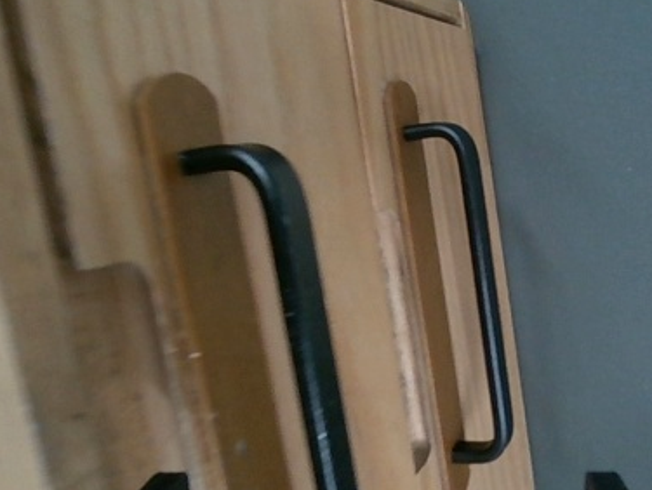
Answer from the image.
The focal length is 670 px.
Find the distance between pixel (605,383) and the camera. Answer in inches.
approx. 16.2 inches
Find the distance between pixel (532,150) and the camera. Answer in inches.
approx. 16.1 inches
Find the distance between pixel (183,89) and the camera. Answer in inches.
approx. 8.0 inches
